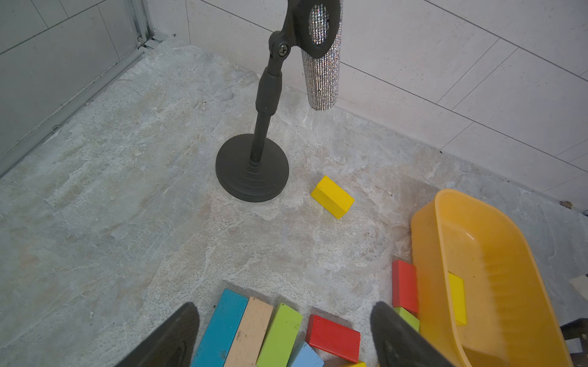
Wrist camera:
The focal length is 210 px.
<question>For my lab report, what is the width of the yellow building block at column 327, row 194? (Unit: millimetres)</question>
<answer>36</answer>
<question>how long is the yellow building block at column 327, row 194
(Unit: millimetres)</question>
<answer>55</answer>
<question>Which of these two is further from the camera: the microphone stand at column 252, row 175, the red block at column 329, row 337?</question>
<answer>microphone stand</answer>
<question>depth from camera for the yellow building block at column 327, row 194
(Unit: millimetres)</question>
<answer>298</answer>
